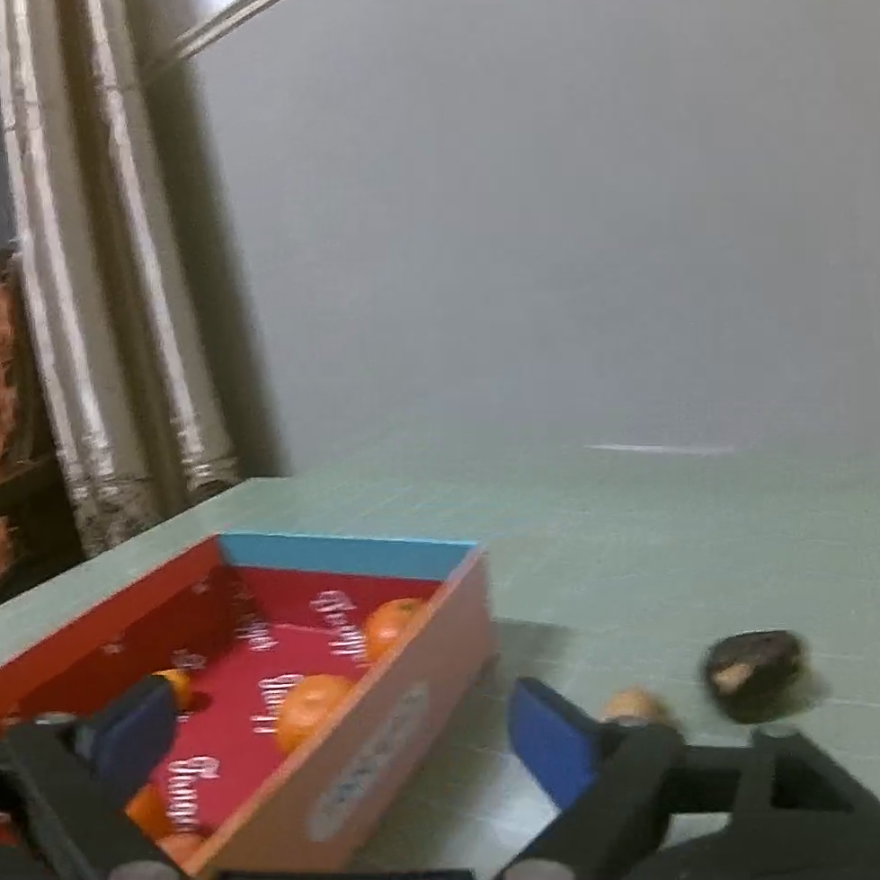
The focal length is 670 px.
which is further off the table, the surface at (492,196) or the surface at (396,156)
surface at (396,156)
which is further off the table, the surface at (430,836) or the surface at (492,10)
surface at (492,10)
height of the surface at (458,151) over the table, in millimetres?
286
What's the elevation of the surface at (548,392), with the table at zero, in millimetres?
66
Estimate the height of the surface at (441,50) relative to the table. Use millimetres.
386
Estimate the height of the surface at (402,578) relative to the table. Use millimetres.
40
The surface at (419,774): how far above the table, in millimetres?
0
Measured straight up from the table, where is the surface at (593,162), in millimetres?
252
